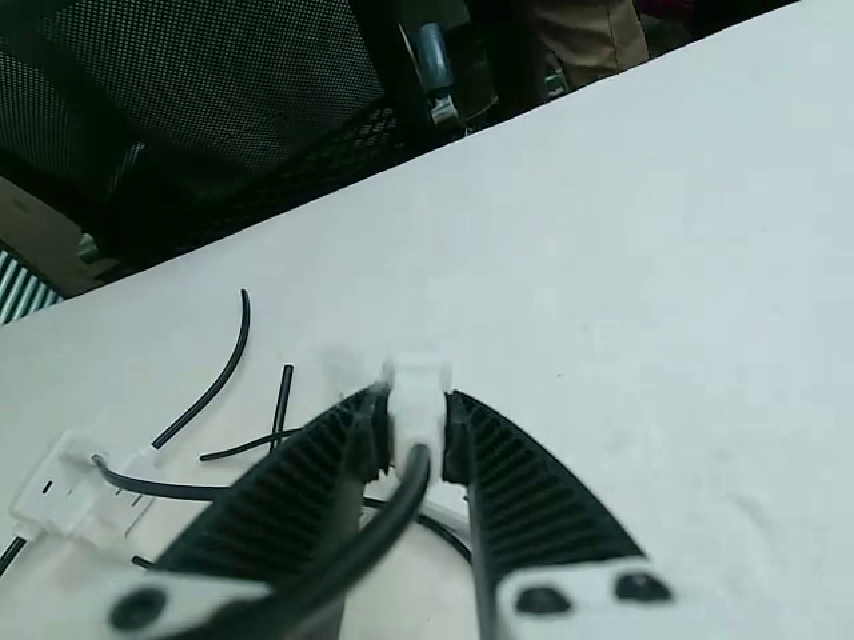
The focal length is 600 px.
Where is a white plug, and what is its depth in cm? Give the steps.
Pixel: (67, 500)
Endpoints: (26, 481), (149, 505)
Size in pixels = √((149 - 26)² + (505 - 481)²) = 125 px
Actual size ≈ 6.3 cm
Distance = focal length · actual size / size in pixels = 600 · 6.3 / 125 = 30.2 cm
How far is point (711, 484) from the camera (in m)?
0.232
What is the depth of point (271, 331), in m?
0.364
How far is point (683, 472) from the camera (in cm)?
23.7
